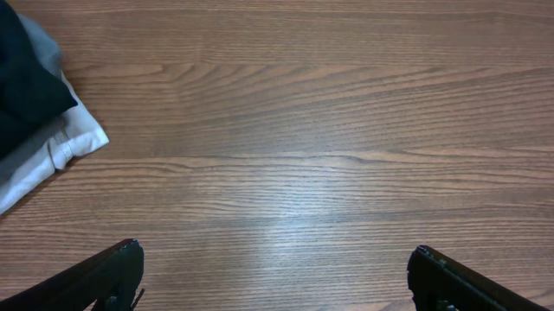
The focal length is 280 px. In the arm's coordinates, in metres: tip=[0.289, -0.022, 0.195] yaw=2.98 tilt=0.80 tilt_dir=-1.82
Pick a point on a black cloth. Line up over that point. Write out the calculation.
Black cloth: at (35, 95)
Spot straight below the gripper: (257, 255)
Gap right in the image ~ -0.180 m
Gap up in the image ~ 0.117 m
Image right, in the arm's axes = (cos(yaw), sin(yaw)) = (cos(2.98), sin(2.98)) = (-0.987, 0.161)
Image up, in the arm's axes = (-sin(yaw), cos(yaw)) = (-0.161, -0.987)
Move = gap right * image right + gap up * image up = -0.180 * (-0.987, 0.161) + 0.117 * (-0.161, -0.987) = (0.159, -0.144) m
Target = tip + move = (0.289, -0.022) + (0.159, -0.144) = (0.448, -0.166) m
Distance to move = sqrt(0.159**2 + (-0.144)**2) = 0.215 m
Lined up already (within 0.02 m)? 0.215 >= 0.02, so no
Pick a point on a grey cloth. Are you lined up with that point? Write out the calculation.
Grey cloth: at (47, 50)
Spot straight below the gripper: (257, 255)
Gap right in the image ~ -0.207 m
Gap up in the image ~ 0.180 m
Image right, in the arm's axes = (cos(yaw), sin(yaw)) = (cos(2.98), sin(2.98)) = (-0.987, 0.161)
Image up, in the arm's axes = (-sin(yaw), cos(yaw)) = (-0.161, -0.987)
Move = gap right * image right + gap up * image up = -0.207 * (-0.987, 0.161) + 0.180 * (-0.161, -0.987) = (0.175, -0.211) m
Target = tip + move = (0.289, -0.022) + (0.175, -0.211) = (0.464, -0.233) m
Distance to move = sqrt(0.175**2 + (-0.211)**2) = 0.274 m
Lined up (within 0.02 m)? 0.274 >= 0.02, so no
